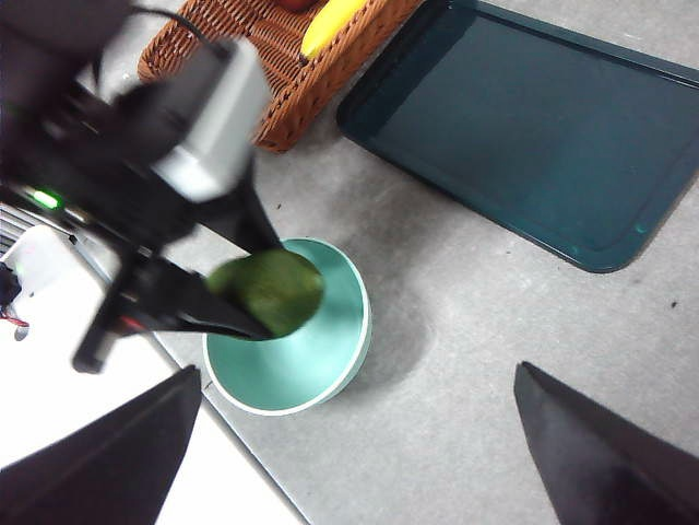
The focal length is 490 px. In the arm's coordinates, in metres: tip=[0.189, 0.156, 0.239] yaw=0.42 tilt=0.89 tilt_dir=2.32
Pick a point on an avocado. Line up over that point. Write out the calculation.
Avocado: pixel (268, 289)
Where the gripper would land: (484, 456)
Error right in the image ≈ -0.092 m
Error up in the image ≈ 0.076 m
Image right, in the arm's axes = (cos(yaw), sin(yaw)) = (cos(0.42), sin(0.42)) = (0.913, 0.408)
Image up, in the arm's axes = (-sin(yaw), cos(yaw)) = (-0.408, 0.913)
Move = error right · image right + error up · image up = -0.092 · (0.913, 0.408) + 0.076 · (-0.408, 0.913) = (-0.115, 0.032) m
Goal = tip + move = (0.189, 0.156) + (-0.115, 0.032) = (0.074, 0.188) m
Distance to move = √((-0.115)² + 0.032²) = 0.119 m
Already lined up (within 0.02 m)? 0.119 ≥ 0.02, so no
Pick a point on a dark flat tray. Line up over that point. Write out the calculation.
Dark flat tray: pixel (524, 131)
Where the gripper would land: (484, 456)
Error right in the image ≈ 0.055 m
Error up in the image ≈ 0.227 m
Image right, in the arm's axes = (cos(yaw), sin(yaw)) = (cos(0.42), sin(0.42)) = (0.913, 0.408)
Image up, in the arm's axes = (-sin(yaw), cos(yaw)) = (-0.408, 0.913)
Move = error right · image right + error up · image up = 0.055 · (0.913, 0.408) + 0.227 · (-0.408, 0.913) = (-0.042, 0.230) m
Goal = tip + move = (0.189, 0.156) + (-0.042, 0.230) = (0.147, 0.386) m
Distance to move = √((-0.042)² + 0.230²) = 0.234 m
Already lined up (within 0.02 m)? 0.234 ≥ 0.02, so no
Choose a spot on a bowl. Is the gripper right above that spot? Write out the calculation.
Bowl: pixel (318, 366)
Where the gripper would land: (484, 456)
Error right in the image ≈ -0.110 m
Error up in the image ≈ 0.060 m
Image right, in the arm's axes = (cos(yaw), sin(yaw)) = (cos(0.42), sin(0.42)) = (0.913, 0.408)
Image up, in the arm's axes = (-sin(yaw), cos(yaw)) = (-0.408, 0.913)
Move = error right · image right + error up · image up = -0.110 · (0.913, 0.408) + 0.060 · (-0.408, 0.913) = (-0.125, 0.010) m
Goal = tip + move = (0.189, 0.156) + (-0.125, 0.010) = (0.064, 0.166) m
Distance to move = √((-0.125)² + 0.010²) = 0.125 m
Lined up (within 0.02 m)? 0.125 ≥ 0.02, so no
